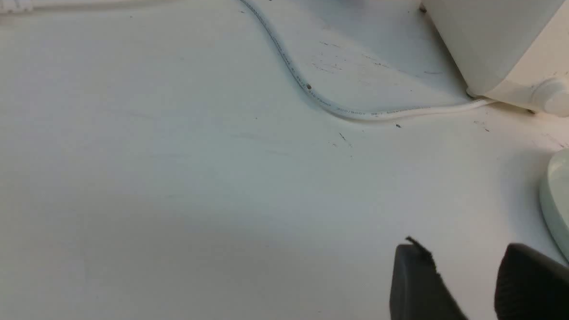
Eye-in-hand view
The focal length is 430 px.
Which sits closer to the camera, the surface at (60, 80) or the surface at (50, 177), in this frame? surface at (50, 177)
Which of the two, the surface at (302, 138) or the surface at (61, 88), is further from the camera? surface at (302, 138)
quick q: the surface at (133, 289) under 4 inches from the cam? No.
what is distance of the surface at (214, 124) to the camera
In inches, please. 10.7
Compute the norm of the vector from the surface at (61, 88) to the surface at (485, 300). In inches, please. 10.8
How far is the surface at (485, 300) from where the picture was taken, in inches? 10.4
